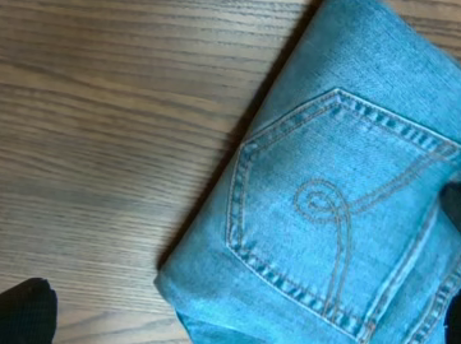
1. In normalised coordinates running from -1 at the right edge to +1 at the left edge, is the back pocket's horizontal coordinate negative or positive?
negative
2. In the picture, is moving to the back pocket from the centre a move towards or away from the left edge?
away from
